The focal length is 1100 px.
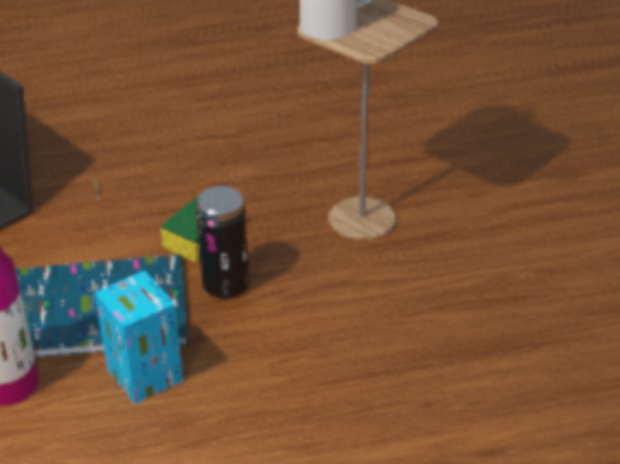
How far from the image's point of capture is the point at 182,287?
4.858 ft

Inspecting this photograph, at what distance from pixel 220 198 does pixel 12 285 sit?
0.304 metres

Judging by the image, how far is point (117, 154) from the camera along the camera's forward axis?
175.2 cm

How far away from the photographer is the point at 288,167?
5.642 feet

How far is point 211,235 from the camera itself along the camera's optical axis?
4.624 ft

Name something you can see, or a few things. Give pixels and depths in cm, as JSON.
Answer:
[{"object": "jar", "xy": [222, 241], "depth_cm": 141.4}, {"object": "box", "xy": [139, 335], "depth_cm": 127.5}]

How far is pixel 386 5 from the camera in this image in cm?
145.7

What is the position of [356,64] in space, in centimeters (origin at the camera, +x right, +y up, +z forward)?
(7.8, 29.6, 196.3)

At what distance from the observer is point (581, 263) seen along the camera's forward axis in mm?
1540

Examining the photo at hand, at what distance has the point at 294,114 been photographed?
183.7cm

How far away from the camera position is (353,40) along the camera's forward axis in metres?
1.385

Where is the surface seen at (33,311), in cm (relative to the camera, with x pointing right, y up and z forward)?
(-36.8, -10.7, 144.2)

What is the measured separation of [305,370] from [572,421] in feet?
1.022
